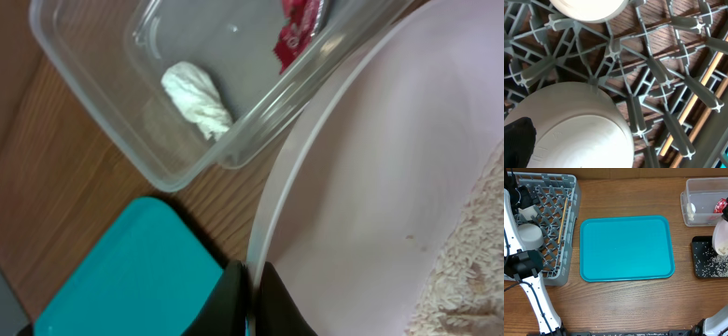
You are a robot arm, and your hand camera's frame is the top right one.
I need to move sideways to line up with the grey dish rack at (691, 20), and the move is 51 millimetres right.
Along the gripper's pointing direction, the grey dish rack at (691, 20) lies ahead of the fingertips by 127 millimetres.
